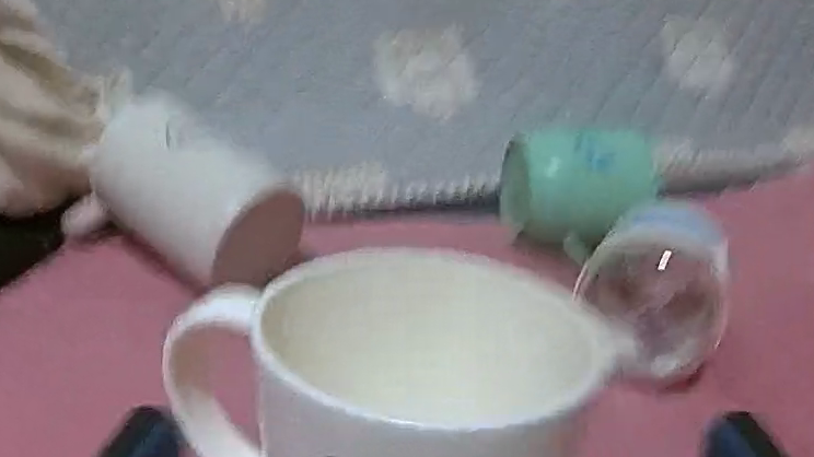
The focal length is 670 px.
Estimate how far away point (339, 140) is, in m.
0.548
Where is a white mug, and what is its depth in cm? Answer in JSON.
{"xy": [426, 386], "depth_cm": 17.7}
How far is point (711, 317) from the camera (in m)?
0.309
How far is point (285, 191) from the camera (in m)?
0.345
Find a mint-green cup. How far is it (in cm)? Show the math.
Location: (571, 184)
Edge pixels: (578, 259), (581, 129)
Span in the image = √((581 − 578)² + (259 − 129)²) = 130 px
Actual span ≈ 8.7 cm
Distance from the camera = focal length × actual span / span in the image = 670 × 8.7 / 130 = 44.8 cm
